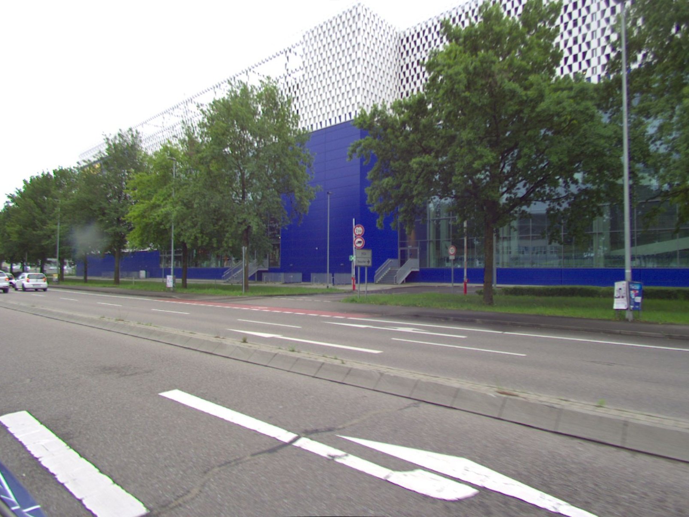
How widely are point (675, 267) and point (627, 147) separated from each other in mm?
22332

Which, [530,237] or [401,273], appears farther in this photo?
[401,273]

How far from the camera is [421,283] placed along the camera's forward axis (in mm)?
47253

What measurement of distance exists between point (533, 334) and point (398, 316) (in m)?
5.91

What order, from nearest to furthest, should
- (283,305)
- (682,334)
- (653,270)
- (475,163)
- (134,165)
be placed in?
(682,334) → (475,163) → (283,305) → (653,270) → (134,165)

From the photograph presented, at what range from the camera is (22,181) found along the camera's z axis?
202 feet

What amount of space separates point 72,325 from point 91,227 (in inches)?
1668

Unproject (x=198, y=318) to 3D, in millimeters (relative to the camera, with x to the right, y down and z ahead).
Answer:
(-4968, 1981, 14542)

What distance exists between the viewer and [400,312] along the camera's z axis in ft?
57.2

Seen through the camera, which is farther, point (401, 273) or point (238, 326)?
point (401, 273)

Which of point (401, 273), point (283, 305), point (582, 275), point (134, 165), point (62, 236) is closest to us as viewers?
point (283, 305)

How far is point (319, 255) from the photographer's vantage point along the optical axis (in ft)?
156

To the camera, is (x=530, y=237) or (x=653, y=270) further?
(x=530, y=237)

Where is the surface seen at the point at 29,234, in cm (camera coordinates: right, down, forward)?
(-4352, -321, 5863)

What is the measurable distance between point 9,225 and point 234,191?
4470 cm

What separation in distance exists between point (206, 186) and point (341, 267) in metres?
18.7

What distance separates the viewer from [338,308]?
65.0ft

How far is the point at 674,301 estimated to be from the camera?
66.2 feet

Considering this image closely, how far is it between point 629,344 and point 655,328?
10.9 feet

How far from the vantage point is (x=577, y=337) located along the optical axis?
431 inches

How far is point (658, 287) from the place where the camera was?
110ft

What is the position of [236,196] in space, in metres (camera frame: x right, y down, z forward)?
(-8.85, -4.91, 34.98)

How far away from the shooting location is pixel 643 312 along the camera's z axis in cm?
1475
